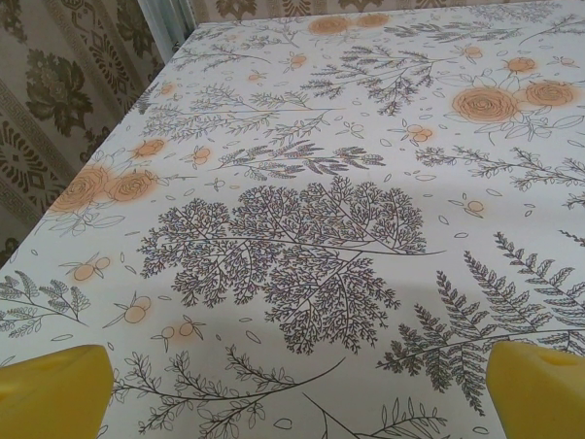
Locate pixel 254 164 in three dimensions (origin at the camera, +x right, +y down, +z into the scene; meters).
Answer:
(-0.025, -0.036, 0.247)

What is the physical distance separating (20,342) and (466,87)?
1.023ft

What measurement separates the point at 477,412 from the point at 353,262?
80 mm

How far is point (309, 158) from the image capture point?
24.3 cm

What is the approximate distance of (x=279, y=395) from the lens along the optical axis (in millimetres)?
152

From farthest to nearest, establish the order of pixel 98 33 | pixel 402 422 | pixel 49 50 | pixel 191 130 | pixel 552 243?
pixel 98 33 → pixel 49 50 → pixel 191 130 → pixel 552 243 → pixel 402 422

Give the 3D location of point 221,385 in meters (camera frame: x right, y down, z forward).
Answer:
(-0.030, 0.070, 0.159)

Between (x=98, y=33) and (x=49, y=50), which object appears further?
(x=98, y=33)

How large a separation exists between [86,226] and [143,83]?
9.84 inches

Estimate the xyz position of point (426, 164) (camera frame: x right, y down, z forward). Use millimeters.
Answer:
(79, -32, 223)

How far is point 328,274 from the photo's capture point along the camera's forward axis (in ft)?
0.608

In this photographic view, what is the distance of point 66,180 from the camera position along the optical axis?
0.337 metres

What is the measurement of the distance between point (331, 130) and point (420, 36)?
14.3 cm

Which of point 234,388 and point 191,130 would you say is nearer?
point 234,388

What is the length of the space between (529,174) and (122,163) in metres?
0.260

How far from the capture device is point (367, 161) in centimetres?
23.3

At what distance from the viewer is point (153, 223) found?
22.7 cm

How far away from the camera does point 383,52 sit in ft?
1.028

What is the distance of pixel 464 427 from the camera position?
0.135 metres

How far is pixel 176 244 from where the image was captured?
0.214 metres

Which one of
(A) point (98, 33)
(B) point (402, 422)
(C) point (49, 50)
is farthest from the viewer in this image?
(A) point (98, 33)

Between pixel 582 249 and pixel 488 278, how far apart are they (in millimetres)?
47

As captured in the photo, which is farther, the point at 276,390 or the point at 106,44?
the point at 106,44
